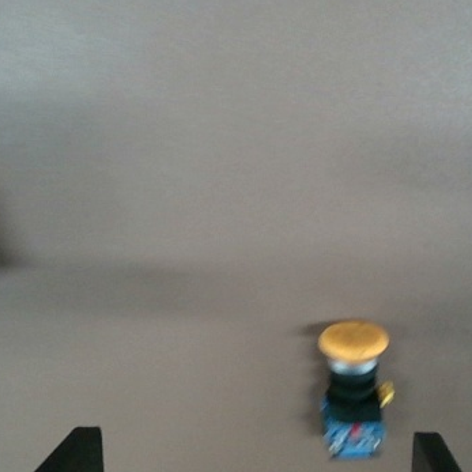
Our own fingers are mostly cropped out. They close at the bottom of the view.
<question>Would the gripper still be short of the button near <351, 393> after advancing 83 millimetres in the direction it points?</question>
<answer>Yep.</answer>
<question>The gripper needs to line up with the button near <351, 393>; what side-to-side move does that take?</question>
<answer>45 millimetres right.</answer>
